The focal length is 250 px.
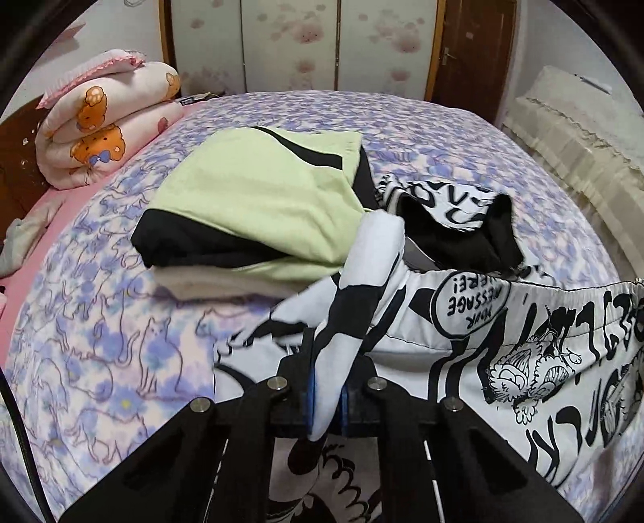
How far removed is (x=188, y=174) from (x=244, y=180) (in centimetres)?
7.4

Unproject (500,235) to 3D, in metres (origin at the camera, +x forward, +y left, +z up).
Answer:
(0.291, -0.264, 0.056)

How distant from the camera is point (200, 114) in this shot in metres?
0.806

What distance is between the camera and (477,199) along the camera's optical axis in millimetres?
291

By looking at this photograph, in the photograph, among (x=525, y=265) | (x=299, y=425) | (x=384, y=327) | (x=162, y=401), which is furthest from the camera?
(x=525, y=265)

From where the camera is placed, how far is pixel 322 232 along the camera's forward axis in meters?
0.240

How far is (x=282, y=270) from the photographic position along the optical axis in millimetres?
236

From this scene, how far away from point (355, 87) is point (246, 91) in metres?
0.819

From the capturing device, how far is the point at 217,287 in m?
0.259

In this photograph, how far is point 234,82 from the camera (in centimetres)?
138.7

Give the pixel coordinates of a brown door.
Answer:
(475, 48)

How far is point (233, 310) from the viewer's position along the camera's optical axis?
27.2 centimetres

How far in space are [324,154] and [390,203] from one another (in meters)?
0.172

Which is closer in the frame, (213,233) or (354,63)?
(213,233)

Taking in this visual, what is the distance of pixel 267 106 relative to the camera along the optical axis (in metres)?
0.808

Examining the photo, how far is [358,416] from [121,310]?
34.2 cm

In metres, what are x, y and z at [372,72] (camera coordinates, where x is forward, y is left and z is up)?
(1.302, -0.367, 1.438)

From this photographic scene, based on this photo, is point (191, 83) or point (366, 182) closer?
point (366, 182)
